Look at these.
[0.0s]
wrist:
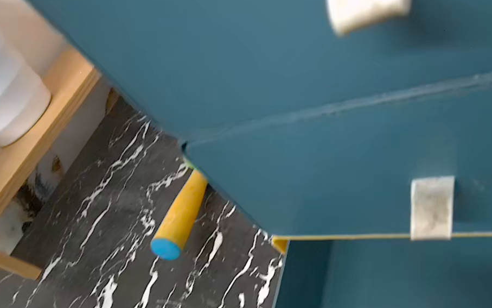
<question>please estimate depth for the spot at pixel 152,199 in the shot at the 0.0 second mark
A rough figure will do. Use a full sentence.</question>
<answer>The depth at the spot at pixel 152,199 in the shot at the 0.0 second mark is 43 cm.</answer>
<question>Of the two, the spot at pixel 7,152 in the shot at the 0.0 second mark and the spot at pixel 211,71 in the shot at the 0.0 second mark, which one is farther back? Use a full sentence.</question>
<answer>Out of the spot at pixel 7,152 in the shot at the 0.0 second mark and the spot at pixel 211,71 in the shot at the 0.0 second mark, the one further from the camera is the spot at pixel 7,152 in the shot at the 0.0 second mark.</answer>
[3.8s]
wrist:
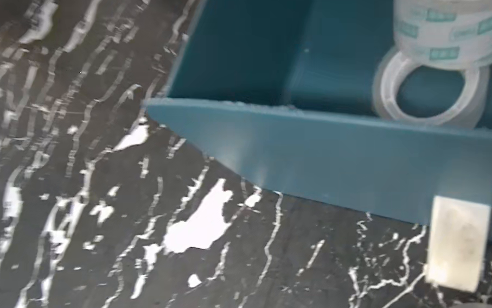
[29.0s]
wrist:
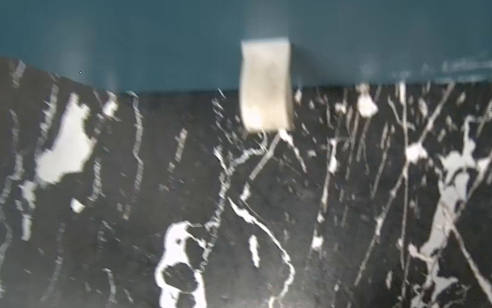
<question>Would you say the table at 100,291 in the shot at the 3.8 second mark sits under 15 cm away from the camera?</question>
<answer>No</answer>
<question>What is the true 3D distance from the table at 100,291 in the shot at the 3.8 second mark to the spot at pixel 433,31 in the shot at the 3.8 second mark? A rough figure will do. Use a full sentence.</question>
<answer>Taking depth into account, the table at 100,291 in the shot at the 3.8 second mark and the spot at pixel 433,31 in the shot at the 3.8 second mark are 19 cm apart.</answer>
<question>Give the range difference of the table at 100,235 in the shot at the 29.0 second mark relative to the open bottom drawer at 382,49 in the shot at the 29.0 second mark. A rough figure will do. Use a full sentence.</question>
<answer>From the viewpoint, the table at 100,235 in the shot at the 29.0 second mark is farther than the open bottom drawer at 382,49 in the shot at the 29.0 second mark by approximately 7 cm.</answer>
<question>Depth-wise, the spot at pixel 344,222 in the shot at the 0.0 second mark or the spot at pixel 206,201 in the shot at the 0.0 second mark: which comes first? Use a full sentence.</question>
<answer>From the camera's viewpoint, the closer of the spot at pixel 344,222 in the shot at the 0.0 second mark and the spot at pixel 206,201 in the shot at the 0.0 second mark is the spot at pixel 344,222 in the shot at the 0.0 second mark.</answer>
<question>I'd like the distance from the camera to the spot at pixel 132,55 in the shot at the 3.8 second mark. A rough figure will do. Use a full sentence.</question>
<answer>Looking through the camera, the spot at pixel 132,55 in the shot at the 3.8 second mark is about 27 cm away.</answer>
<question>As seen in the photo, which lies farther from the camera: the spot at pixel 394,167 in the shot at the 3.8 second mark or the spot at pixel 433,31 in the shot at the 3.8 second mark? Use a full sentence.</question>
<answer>Comparing the spot at pixel 433,31 in the shot at the 3.8 second mark and the spot at pixel 394,167 in the shot at the 3.8 second mark, the more distant object is the spot at pixel 433,31 in the shot at the 3.8 second mark.</answer>
